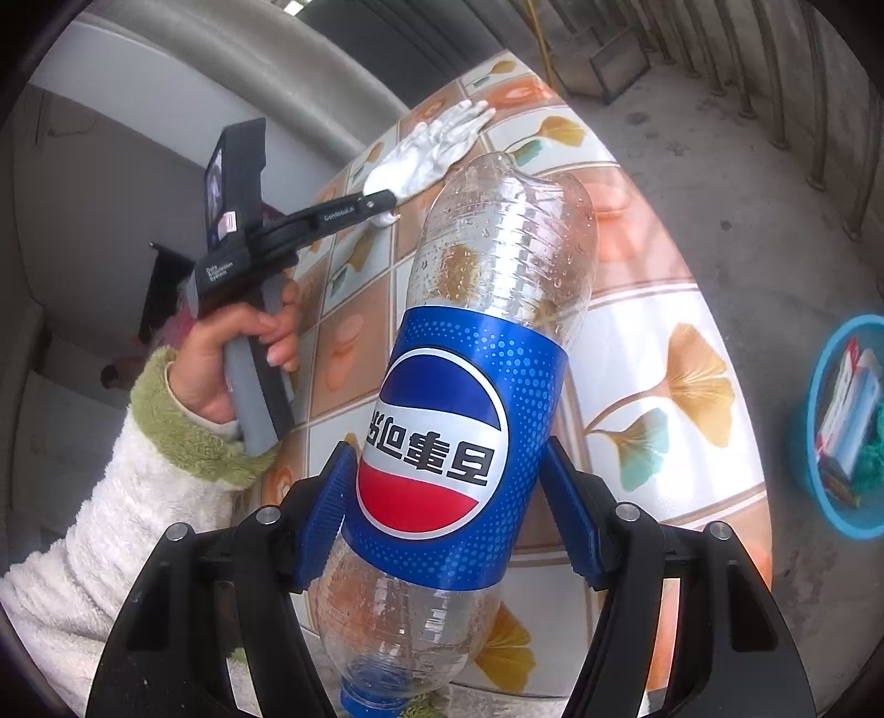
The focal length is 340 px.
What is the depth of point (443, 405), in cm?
9.2
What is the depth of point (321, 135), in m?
0.673
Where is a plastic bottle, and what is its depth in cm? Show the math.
Location: (501, 278)
Edge pixels: (371, 418), (536, 466)
Apparent size = √((536 - 371)² + (466 - 418)²) = 172 px
Real size ≈ 5.3 cm
Distance = focal length × real size / apparent size = 340 × 5.3 / 172 = 10.5 cm
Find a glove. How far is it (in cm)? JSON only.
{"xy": [425, 156], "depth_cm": 25.1}
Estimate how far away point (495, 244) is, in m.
0.101
